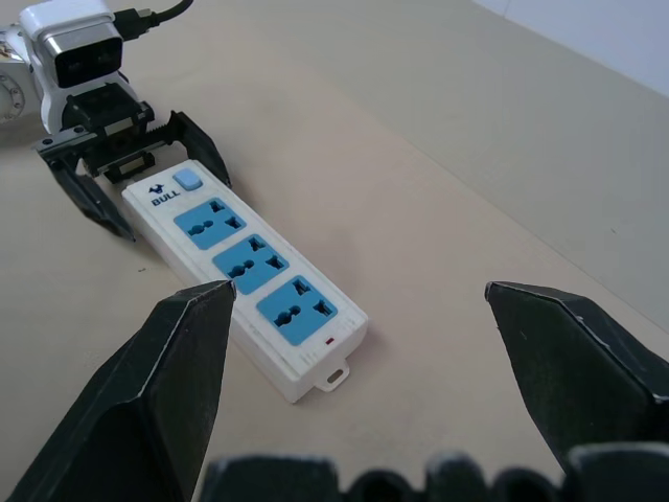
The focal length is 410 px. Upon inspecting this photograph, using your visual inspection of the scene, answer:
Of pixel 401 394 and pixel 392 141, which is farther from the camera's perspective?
pixel 392 141

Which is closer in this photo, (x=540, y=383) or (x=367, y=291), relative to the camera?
(x=540, y=383)

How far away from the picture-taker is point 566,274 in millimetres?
332

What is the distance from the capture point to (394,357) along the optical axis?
0.260m

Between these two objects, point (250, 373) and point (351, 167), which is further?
point (351, 167)

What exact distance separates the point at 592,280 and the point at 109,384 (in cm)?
36.5

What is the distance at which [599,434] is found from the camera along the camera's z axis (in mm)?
65

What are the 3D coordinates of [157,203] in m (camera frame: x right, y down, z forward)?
(-0.112, -0.031, 0.269)

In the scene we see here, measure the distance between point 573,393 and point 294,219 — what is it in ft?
0.890

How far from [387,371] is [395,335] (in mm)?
27

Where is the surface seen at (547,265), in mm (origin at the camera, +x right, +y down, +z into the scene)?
(178, 12, 336)

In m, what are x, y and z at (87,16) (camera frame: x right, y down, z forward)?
(-0.141, -0.137, 0.238)

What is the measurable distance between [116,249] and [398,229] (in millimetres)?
212

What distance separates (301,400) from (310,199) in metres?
0.169

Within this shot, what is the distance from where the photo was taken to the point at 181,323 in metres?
0.071

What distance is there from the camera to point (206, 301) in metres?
0.084

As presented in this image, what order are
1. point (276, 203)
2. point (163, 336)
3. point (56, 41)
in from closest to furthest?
point (163, 336) < point (56, 41) < point (276, 203)

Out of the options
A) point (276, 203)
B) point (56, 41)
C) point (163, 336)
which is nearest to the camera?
point (163, 336)

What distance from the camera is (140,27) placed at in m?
0.270

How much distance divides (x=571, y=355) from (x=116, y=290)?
265 mm

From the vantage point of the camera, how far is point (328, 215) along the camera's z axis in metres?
0.336

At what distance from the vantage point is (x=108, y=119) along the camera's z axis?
0.880 feet

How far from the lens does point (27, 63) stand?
30.0 centimetres
